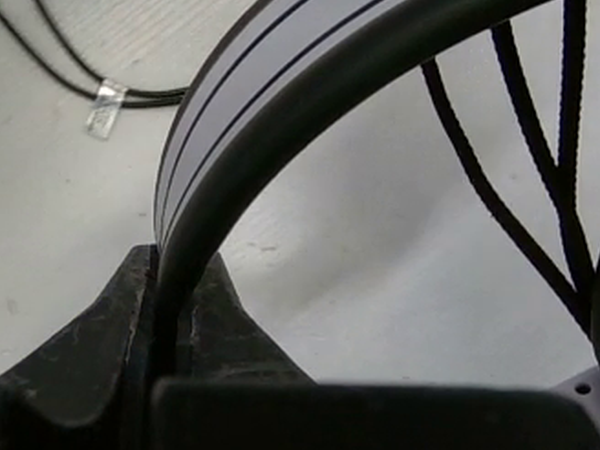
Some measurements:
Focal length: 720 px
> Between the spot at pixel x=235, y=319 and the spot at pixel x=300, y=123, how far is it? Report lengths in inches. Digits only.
1.1
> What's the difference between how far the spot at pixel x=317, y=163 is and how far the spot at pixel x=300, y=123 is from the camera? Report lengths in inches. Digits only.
8.6
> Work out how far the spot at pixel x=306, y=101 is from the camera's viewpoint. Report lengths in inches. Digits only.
3.8
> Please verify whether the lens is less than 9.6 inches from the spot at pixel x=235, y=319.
yep
